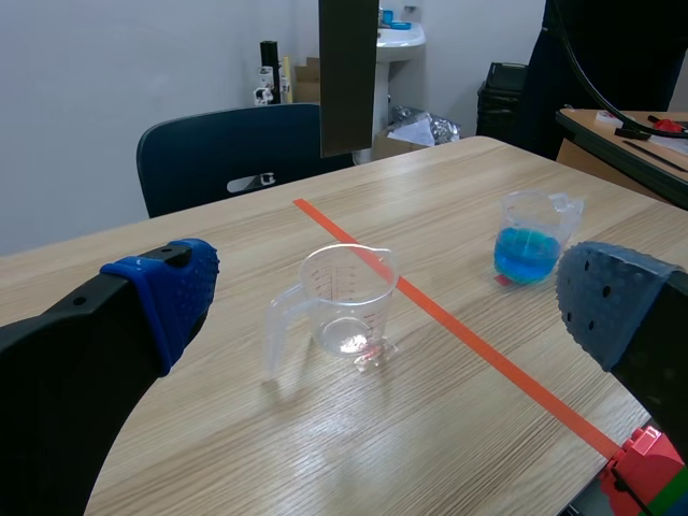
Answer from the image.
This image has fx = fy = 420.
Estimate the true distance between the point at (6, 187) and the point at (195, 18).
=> I'd say 910 mm.
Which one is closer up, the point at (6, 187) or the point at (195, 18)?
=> That would be the point at (6, 187).
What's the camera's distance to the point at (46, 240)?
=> 1107 mm, roughly.
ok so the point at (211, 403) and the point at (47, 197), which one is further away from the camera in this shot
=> The more distant is the point at (47, 197).
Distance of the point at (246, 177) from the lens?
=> About 891 mm.
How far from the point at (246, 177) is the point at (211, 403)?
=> Somewhere around 607 mm.
